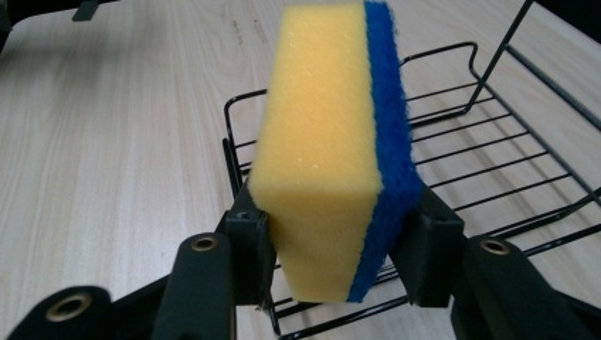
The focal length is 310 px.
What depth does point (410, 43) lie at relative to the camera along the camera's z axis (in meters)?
0.322

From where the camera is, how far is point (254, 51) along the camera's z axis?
1.080 feet

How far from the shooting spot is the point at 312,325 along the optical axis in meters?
0.175

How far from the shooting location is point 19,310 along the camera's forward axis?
18.8cm

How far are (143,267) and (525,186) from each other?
0.270 m

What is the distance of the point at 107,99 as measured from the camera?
299mm

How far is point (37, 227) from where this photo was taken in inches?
8.69

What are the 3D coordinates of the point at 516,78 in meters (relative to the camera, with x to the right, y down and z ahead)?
(0.203, -0.086, 0.287)

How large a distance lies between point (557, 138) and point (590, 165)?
0.095 ft

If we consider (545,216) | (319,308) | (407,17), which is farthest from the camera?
(407,17)

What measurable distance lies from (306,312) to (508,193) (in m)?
0.161

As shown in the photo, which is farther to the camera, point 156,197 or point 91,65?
point 91,65

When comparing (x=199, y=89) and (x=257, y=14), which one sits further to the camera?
(x=257, y=14)

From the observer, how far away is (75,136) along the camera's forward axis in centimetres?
27.1

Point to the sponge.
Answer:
(326,149)

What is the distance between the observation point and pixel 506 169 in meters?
0.229

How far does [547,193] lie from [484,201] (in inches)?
1.87

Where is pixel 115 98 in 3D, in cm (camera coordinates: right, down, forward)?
(-18.0, -7.0, 29.9)
